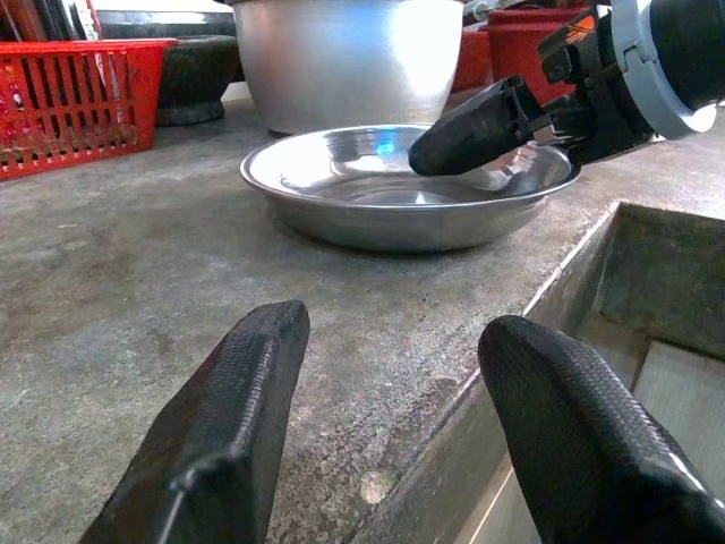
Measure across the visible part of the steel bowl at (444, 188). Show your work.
Physical size ≈ 12.5 cm
Opposite edges: (257, 188), (561, 188)
Size in the image = 561 - 257 = 304 px
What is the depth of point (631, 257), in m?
0.264
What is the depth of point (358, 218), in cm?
18.5
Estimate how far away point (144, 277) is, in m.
0.189
